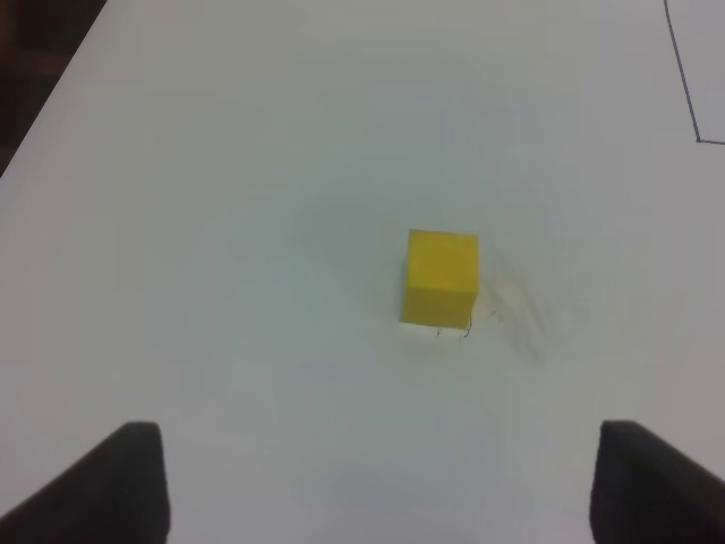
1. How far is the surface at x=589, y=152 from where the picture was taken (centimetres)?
48.5
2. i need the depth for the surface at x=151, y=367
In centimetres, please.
39.2
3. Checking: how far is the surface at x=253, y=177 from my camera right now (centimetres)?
47.3
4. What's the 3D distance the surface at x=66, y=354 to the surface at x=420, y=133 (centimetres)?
27.6
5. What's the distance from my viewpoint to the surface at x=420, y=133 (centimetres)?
49.7
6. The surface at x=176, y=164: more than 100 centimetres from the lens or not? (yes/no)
no
